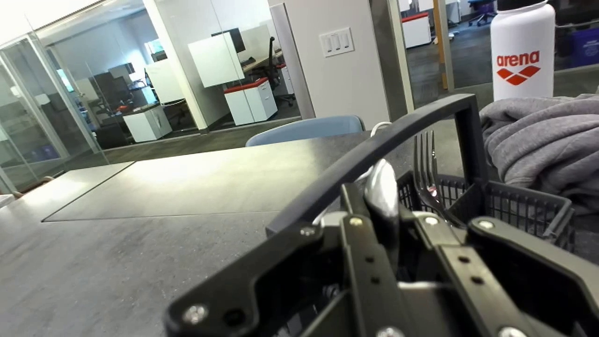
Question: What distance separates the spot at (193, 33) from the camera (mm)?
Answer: ~4523 millimeters.

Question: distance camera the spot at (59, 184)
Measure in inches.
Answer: ~48.6 inches.

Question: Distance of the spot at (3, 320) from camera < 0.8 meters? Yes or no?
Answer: Yes.

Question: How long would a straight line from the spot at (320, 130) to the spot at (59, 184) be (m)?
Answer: ~0.955 meters.

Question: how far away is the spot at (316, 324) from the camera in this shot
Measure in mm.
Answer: ~84 millimeters.

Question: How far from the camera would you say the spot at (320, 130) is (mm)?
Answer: ~1215 millimeters.

